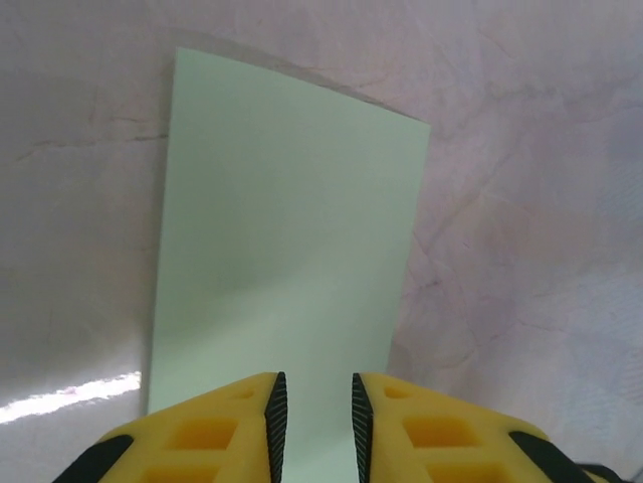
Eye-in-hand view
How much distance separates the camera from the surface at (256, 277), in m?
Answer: 0.122 m
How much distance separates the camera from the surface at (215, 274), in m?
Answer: 0.114 m
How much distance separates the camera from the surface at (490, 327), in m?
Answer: 0.205 m
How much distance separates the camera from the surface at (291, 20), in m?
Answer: 0.109 m
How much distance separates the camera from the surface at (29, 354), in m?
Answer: 0.092 m
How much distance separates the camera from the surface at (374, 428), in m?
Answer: 0.068 m
